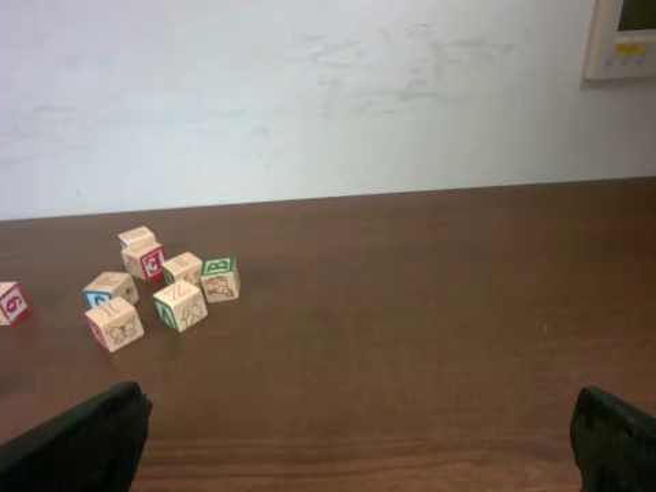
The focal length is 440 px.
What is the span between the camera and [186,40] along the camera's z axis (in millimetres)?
535

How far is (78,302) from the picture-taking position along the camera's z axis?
450 mm

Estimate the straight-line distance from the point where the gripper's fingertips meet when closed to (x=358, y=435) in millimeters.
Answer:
211

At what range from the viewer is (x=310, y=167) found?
612mm

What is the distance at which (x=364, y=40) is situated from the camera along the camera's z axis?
531 mm

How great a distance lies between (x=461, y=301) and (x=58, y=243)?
0.492 meters

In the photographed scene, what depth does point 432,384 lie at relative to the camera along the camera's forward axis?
1.039 feet

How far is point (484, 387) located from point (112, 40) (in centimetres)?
55.1

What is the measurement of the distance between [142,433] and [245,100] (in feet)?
1.726

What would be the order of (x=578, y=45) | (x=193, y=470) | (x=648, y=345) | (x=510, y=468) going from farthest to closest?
(x=578, y=45), (x=648, y=345), (x=193, y=470), (x=510, y=468)

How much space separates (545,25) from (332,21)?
0.260 metres

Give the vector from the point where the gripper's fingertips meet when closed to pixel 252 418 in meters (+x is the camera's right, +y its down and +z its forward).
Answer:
(-0.057, 0.083, 0.211)

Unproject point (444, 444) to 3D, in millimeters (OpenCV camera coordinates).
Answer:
(74, 125, 273)

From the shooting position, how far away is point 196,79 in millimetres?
557

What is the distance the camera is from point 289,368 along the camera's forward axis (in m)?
0.345

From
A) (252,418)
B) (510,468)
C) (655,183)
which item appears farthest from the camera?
(655,183)

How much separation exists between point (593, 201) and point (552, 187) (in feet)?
0.200

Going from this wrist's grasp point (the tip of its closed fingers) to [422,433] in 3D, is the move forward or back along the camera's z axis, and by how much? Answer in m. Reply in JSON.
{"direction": "forward", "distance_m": 0.187}

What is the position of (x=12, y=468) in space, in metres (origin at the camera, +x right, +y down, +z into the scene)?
(-0.043, 0.030, 0.063)

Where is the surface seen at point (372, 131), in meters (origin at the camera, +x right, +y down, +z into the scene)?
(0.060, -0.152, 0.587)

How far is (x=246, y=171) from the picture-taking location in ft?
2.020

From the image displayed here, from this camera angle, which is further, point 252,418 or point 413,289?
point 413,289

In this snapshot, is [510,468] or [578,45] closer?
[510,468]

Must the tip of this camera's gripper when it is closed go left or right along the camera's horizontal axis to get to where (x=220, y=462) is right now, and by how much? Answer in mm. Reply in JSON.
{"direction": "left", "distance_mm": 72}

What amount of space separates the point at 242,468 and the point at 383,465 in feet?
0.282

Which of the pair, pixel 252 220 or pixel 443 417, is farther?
pixel 252 220

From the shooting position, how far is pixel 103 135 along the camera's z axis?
0.593 metres
